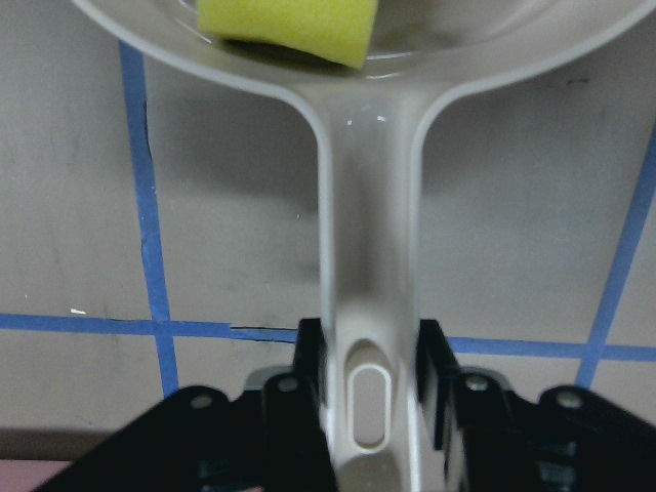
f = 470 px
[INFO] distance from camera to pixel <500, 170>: 0.22m.
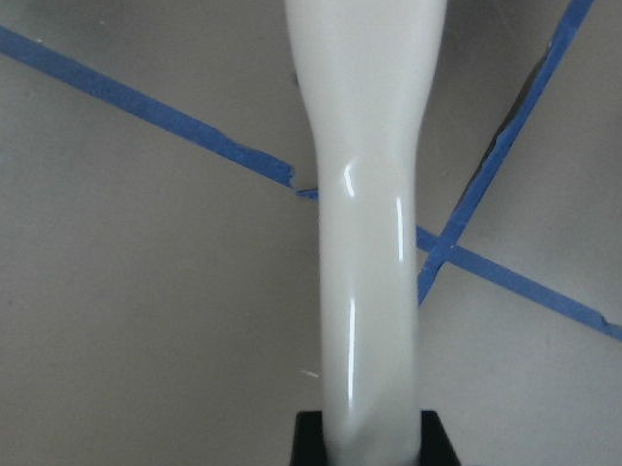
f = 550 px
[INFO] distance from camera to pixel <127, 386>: 0.28m.
